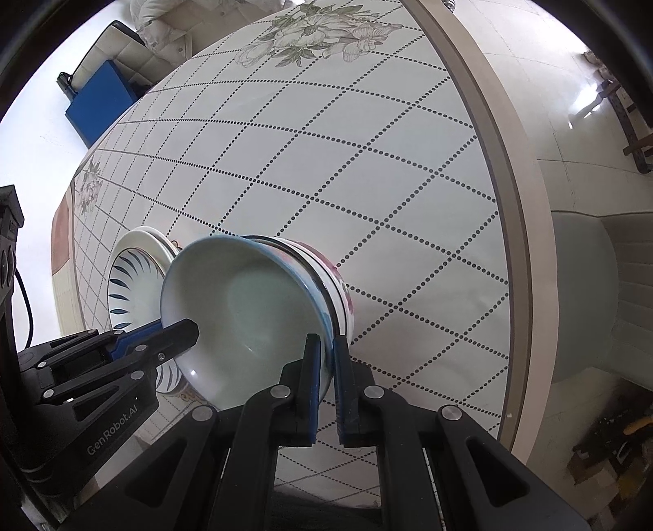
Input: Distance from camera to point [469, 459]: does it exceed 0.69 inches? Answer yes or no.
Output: yes
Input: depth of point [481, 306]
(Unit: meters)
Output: 0.179
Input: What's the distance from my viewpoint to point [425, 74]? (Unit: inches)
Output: 6.5
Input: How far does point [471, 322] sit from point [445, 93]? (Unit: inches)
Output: 8.1
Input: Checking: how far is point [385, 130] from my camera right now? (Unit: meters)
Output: 0.184
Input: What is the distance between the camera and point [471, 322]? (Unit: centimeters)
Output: 18.2
